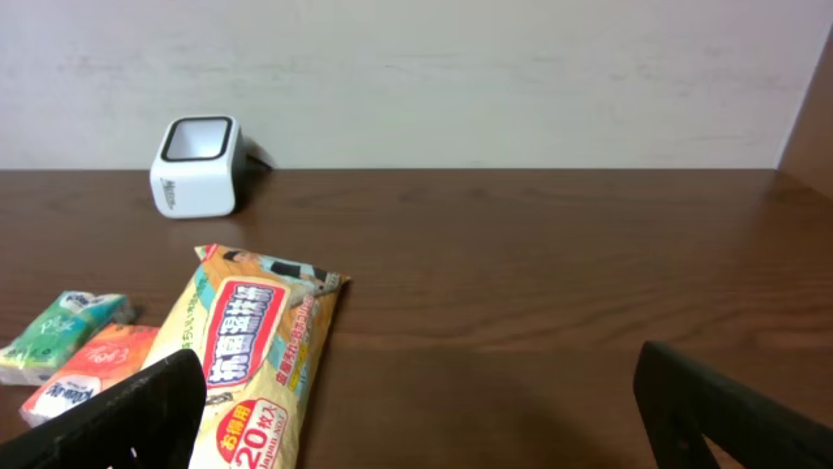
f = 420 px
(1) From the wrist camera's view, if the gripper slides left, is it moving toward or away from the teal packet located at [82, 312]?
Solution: toward
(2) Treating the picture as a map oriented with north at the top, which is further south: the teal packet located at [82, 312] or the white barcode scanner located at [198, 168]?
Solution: the teal packet
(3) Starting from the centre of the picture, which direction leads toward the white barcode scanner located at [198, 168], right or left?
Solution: left
